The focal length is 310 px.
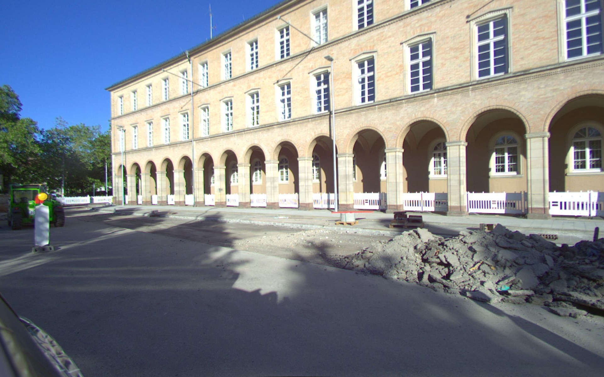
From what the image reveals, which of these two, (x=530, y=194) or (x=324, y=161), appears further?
(x=324, y=161)

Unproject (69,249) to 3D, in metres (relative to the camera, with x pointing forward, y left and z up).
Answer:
(8.56, 6.23, -1.64)

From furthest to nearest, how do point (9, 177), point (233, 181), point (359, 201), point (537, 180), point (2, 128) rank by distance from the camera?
point (9, 177)
point (2, 128)
point (233, 181)
point (359, 201)
point (537, 180)

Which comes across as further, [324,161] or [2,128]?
[2,128]

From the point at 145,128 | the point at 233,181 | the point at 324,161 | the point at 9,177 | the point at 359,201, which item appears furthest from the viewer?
the point at 9,177

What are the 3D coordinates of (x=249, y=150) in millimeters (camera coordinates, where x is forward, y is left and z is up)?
(24062, 3638, 2789)

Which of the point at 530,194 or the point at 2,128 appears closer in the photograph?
the point at 530,194

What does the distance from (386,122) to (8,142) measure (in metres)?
43.8

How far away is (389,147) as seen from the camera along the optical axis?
66.3 feet

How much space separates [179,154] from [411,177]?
21.1 meters

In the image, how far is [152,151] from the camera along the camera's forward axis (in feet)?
107

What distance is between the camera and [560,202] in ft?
47.6

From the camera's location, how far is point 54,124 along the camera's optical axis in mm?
48939

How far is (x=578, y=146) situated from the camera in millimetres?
14434

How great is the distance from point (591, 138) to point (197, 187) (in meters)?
26.3

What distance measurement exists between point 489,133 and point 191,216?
18.3 m

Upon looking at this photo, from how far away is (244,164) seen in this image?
952 inches

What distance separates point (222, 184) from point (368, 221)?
15.3 meters

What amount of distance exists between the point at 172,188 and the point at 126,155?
6153 mm

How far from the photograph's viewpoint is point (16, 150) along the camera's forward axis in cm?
3919

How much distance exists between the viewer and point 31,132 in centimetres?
4179

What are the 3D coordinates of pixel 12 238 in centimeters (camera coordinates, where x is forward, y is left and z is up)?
(1085, 985, -173)

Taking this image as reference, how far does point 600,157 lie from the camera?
13848 millimetres
